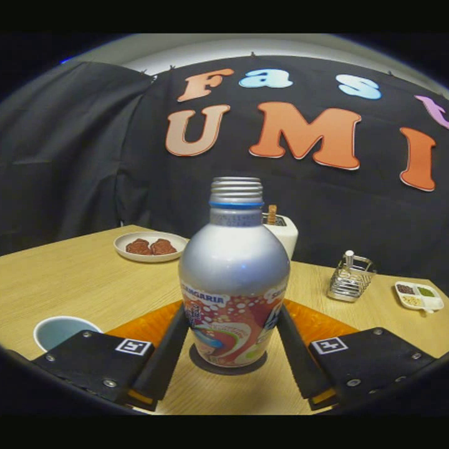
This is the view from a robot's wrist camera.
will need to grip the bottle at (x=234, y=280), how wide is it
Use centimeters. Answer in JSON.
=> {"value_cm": 6.1}
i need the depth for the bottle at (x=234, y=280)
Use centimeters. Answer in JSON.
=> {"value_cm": 9.5}
